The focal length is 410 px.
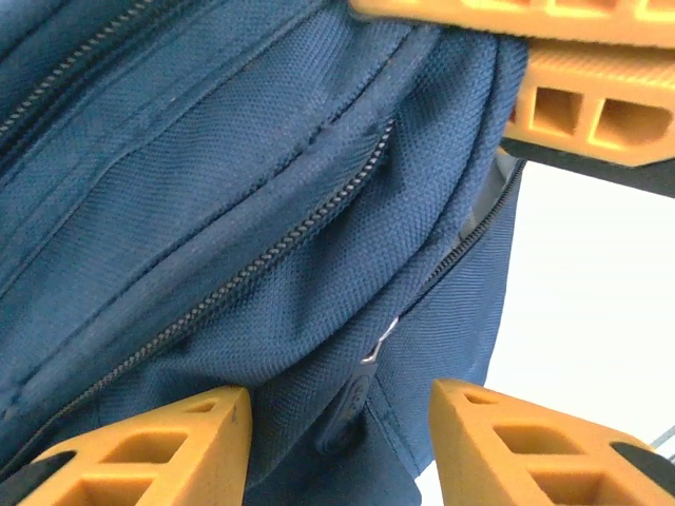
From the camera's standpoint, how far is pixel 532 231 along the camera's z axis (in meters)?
0.31

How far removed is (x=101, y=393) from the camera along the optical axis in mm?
85

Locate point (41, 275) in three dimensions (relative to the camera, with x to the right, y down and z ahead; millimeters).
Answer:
(-58, 4, 80)

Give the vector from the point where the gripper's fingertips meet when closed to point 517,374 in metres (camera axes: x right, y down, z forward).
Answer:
(0.122, 0.048, 0.185)

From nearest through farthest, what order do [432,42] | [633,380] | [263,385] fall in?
[432,42] < [263,385] < [633,380]

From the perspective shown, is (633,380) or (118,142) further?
(633,380)

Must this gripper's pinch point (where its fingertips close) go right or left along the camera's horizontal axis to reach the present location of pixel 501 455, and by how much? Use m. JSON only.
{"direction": "right", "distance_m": 0.023}

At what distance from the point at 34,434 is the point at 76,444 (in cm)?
2.7

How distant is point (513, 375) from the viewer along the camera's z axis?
277 mm

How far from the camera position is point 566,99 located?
6.2cm

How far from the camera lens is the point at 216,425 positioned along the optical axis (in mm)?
72

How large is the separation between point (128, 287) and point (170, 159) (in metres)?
0.02

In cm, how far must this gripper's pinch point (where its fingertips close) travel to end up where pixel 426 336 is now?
3.2

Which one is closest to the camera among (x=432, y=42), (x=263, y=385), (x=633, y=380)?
(x=432, y=42)

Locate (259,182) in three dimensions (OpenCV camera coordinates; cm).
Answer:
(-1.2, -1.1, 6.6)

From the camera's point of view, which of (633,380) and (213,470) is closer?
(213,470)

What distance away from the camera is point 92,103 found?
7.2 centimetres

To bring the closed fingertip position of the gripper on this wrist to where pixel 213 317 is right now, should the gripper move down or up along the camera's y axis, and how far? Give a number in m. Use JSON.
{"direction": "up", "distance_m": 0.022}

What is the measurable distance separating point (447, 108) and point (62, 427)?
99 millimetres

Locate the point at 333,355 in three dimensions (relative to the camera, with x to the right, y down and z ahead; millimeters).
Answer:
(0, 20, 79)

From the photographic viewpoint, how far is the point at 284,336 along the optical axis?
2.98 inches

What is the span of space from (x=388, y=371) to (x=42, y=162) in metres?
0.09

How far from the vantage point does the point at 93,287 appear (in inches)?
2.99

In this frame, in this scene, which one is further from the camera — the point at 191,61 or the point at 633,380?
the point at 633,380

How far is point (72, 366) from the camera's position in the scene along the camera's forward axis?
0.08 metres

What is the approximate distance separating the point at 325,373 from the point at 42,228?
0.06m
